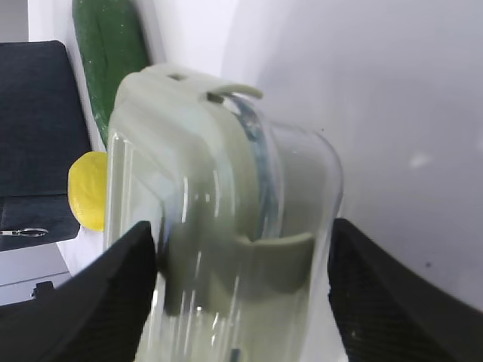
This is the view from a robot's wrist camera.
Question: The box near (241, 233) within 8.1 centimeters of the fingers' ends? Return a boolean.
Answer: True

